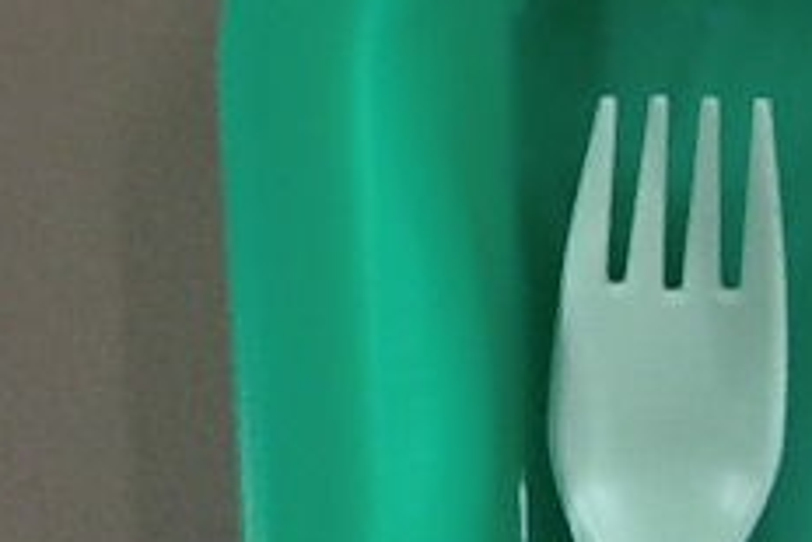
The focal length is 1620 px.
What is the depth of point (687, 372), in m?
0.187
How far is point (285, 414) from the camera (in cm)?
16.9
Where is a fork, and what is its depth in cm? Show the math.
Location: (659, 477)
Endpoints: (558, 494), (768, 494)
Apparent size = 768 - 558 = 210 px
Physical size ~ 2.4 cm
Distance from the camera = focal length * physical size / apparent size = 1620 * 2.4 / 210 = 18.5 cm
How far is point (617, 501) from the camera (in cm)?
18.7
